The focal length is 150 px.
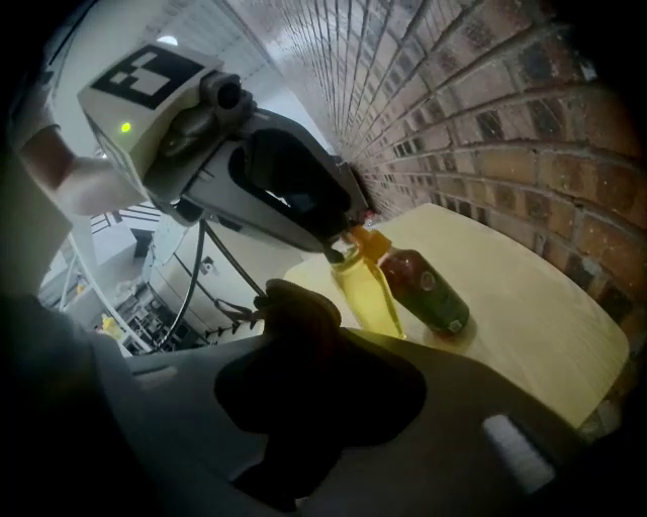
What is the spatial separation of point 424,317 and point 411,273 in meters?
0.055

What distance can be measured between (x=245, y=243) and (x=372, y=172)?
4.717 ft

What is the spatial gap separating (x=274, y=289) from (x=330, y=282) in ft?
0.980

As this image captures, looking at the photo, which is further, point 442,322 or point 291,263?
point 291,263

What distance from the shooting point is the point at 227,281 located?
1.537 metres

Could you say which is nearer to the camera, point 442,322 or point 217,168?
point 217,168

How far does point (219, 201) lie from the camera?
73mm

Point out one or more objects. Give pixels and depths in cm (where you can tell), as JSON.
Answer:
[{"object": "dark bunched cloth", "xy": [295, 308], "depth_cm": 10.6}, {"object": "brick wall", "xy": [485, 122]}, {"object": "bottle", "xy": [424, 288], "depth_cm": 12.5}, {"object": "pale yellow table", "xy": [536, 314]}]

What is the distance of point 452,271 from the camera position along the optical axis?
21.7cm

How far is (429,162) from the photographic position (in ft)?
1.137

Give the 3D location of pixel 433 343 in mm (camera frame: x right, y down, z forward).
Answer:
(136, 115, 151)

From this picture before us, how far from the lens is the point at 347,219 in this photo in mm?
116

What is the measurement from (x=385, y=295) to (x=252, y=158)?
0.157 m

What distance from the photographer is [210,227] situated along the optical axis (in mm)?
1277

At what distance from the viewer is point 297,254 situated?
2268 millimetres

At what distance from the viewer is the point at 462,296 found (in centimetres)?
17.3

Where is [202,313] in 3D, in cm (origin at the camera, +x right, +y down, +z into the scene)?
(-202.7, 102.3, 204.6)

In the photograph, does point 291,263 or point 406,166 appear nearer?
point 406,166
